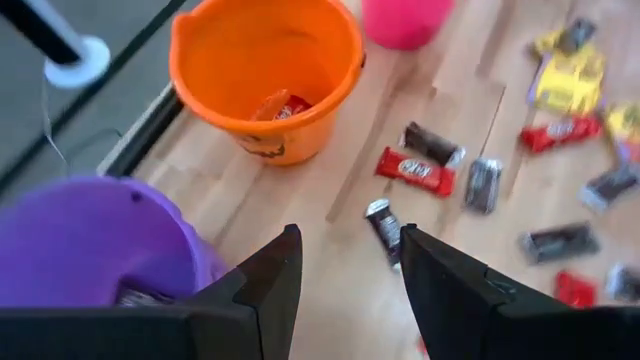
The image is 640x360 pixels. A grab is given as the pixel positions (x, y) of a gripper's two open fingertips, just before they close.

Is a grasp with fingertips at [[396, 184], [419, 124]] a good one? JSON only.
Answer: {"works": true}

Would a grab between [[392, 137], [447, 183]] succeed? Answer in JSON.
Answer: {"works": false, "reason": "slips"}

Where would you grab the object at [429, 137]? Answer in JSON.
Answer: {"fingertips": [[433, 205], [461, 145]]}

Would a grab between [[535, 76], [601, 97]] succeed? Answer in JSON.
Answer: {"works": true}

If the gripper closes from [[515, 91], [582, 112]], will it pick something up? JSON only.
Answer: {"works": false, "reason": "finger_hits_object"}

